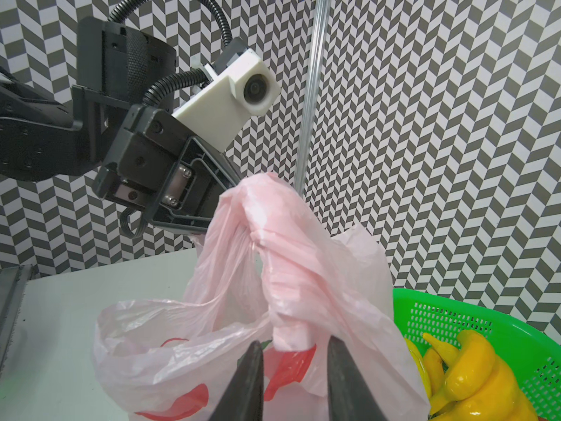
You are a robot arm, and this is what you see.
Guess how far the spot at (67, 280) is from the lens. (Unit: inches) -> 19.0
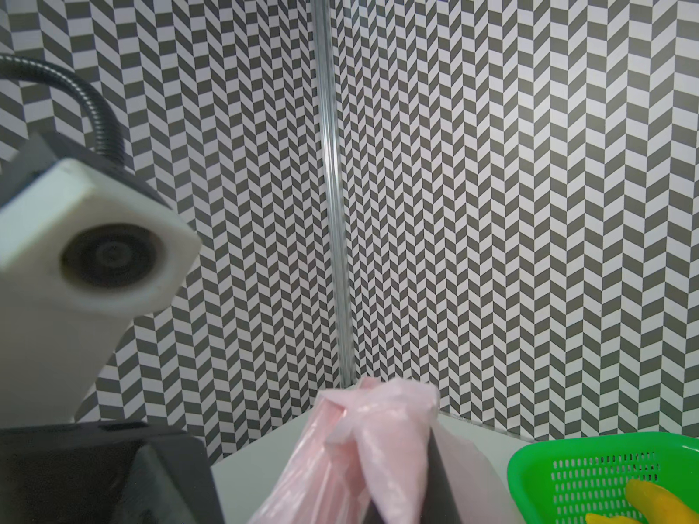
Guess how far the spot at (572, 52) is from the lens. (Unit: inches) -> 15.4
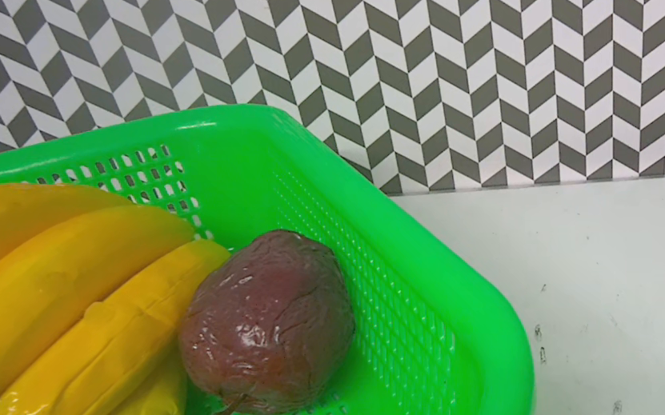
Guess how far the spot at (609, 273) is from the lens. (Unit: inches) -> 12.2
